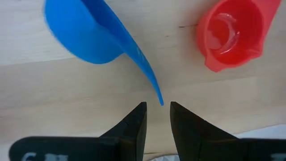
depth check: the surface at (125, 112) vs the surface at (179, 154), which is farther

The surface at (125, 112)

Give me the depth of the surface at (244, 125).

0.219 m

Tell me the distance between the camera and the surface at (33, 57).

0.144 m

